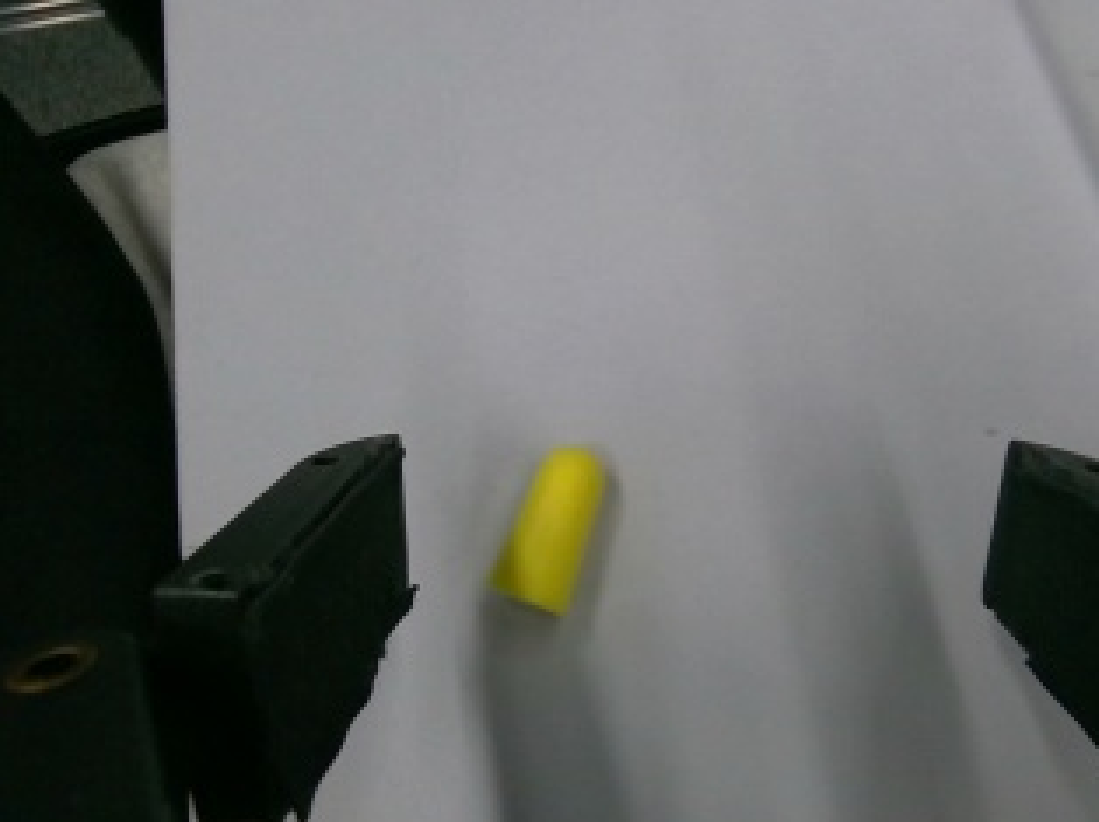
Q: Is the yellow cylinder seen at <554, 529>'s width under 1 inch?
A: Yes.
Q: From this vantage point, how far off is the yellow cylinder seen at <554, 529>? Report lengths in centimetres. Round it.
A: 11
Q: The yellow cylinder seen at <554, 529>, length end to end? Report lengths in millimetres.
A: 24
